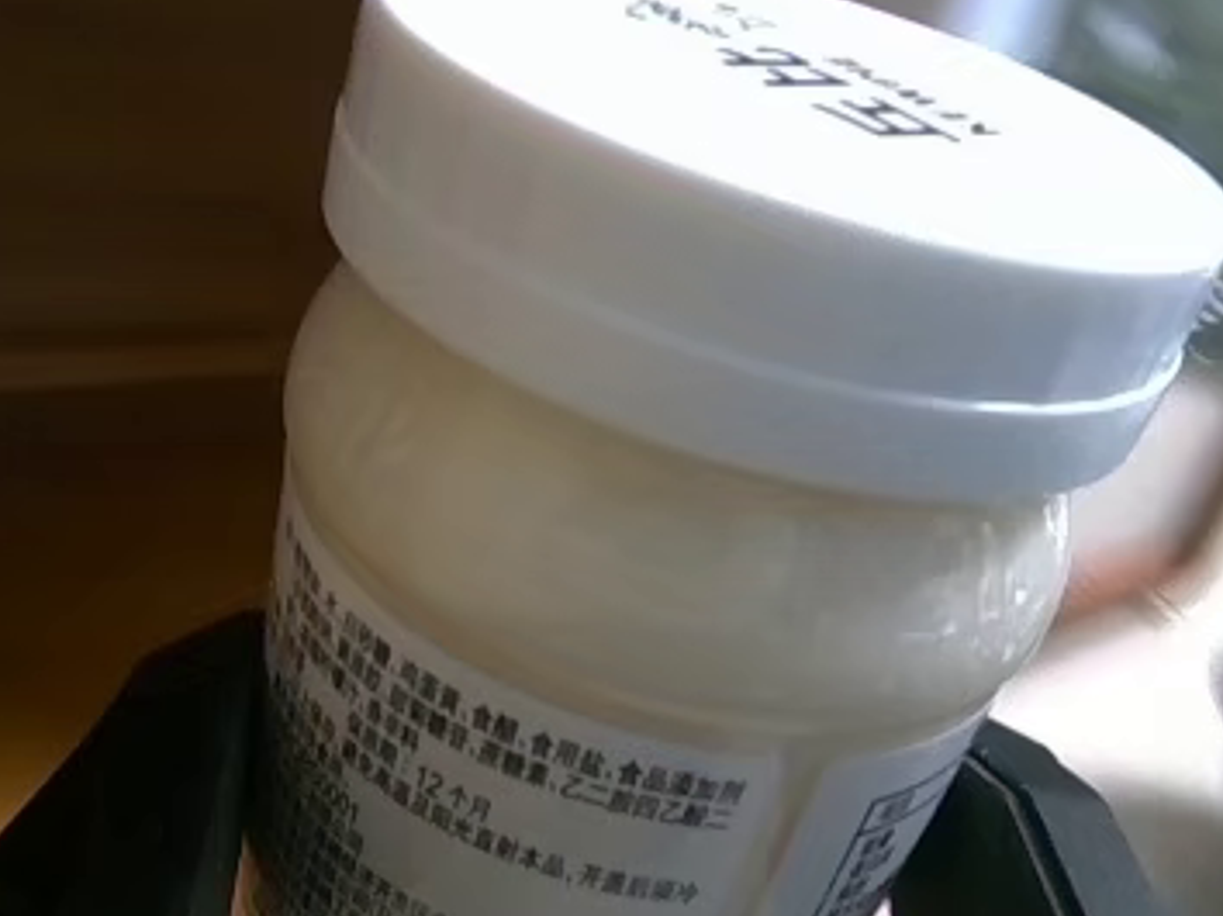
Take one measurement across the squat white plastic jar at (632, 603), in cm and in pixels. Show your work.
Physical span ≈ 4.4 cm
Endpoints: (289, 450), (961, 751)
Span in the image = sqrt((961 - 289)^2 + (751 - 450)^2) = 736 px
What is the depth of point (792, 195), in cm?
6.0
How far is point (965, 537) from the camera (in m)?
0.073
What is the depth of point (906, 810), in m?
0.084
